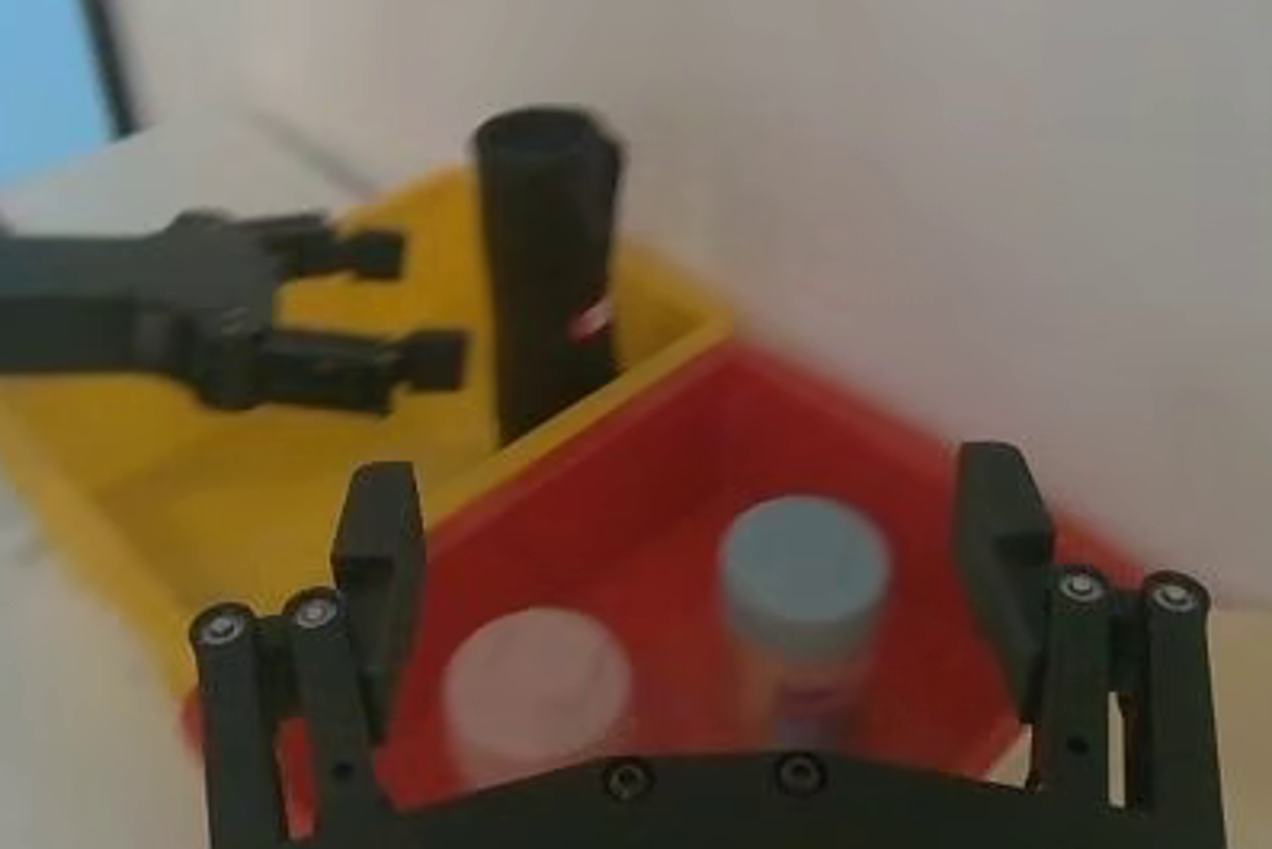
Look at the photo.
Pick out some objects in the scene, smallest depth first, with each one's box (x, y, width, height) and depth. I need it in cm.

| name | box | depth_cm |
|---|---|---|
| white round container | [442, 609, 189, 179] | 33.7 |
| bottle with grey lid | [721, 497, 173, 249] | 36.8 |
| black cylindrical bottle | [474, 106, 148, 336] | 41.7 |

